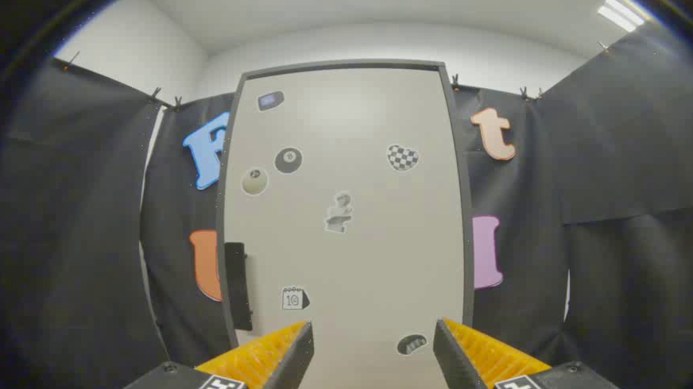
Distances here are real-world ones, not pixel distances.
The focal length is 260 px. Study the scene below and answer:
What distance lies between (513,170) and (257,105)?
1043mm

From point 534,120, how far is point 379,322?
114.0 centimetres

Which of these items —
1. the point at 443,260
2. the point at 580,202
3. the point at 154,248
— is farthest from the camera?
the point at 154,248

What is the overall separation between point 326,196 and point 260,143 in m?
0.155

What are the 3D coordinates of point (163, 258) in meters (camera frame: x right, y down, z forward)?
(-0.893, 0.305, 0.991)

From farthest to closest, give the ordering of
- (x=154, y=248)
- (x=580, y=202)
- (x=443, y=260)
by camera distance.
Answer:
(x=154, y=248)
(x=580, y=202)
(x=443, y=260)

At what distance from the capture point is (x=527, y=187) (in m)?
0.921

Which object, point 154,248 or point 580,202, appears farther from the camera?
point 154,248

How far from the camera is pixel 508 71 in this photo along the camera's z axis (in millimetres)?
1206

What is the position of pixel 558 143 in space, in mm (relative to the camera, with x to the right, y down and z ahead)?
(807, -273, 752)

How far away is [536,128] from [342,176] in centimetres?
101.0

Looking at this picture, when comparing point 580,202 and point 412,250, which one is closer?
point 412,250

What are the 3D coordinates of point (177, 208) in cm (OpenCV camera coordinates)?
(-80.7, 4.2, 105.6)

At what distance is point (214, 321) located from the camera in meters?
0.923

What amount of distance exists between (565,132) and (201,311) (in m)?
1.749

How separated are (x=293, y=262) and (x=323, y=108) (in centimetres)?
29.0

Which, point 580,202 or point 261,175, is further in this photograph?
point 580,202

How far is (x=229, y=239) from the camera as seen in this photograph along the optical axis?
1.240 ft

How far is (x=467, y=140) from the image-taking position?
1026 mm

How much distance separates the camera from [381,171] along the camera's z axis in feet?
1.287

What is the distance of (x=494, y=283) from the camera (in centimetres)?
86.7

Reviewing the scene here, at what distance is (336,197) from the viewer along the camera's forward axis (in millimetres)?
386

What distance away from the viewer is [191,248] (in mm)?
1012
